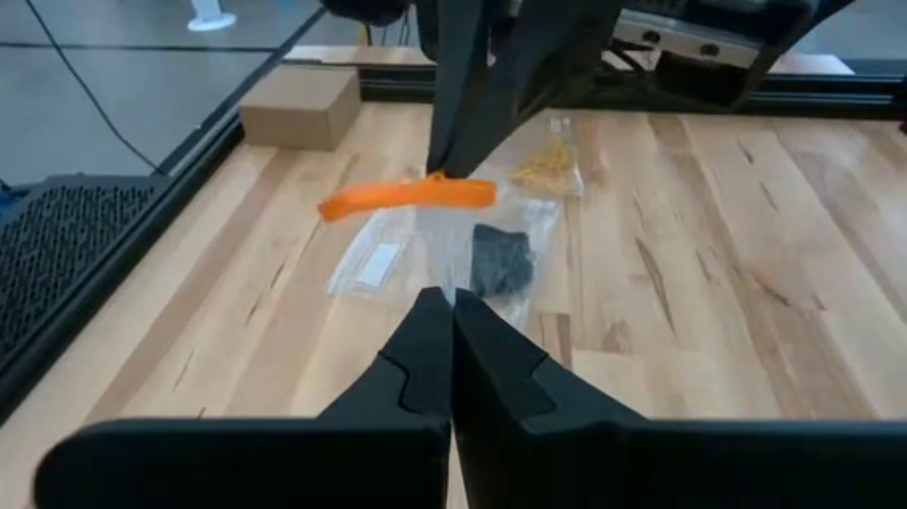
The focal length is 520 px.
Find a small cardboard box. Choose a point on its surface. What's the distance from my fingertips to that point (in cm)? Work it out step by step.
Where the fingertips would meet: pixel (449, 317), depth ≈ 11.0 cm
Small cardboard box: pixel (299, 105), depth ≈ 54.9 cm
Ahead = object depth - fingertip depth = 54.9 - 11.0 = 43.9 cm
Right of the fingertips ≈ -11.9 cm
Down from the fingertips ≈ -14.9 cm
Total distance = √(ahead² + right² + down²) = √(43.9² + (-11.9)² + (-14.9)²) = 47.9 cm
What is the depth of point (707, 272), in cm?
39.8
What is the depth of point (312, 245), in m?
0.450
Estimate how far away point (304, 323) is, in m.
0.383
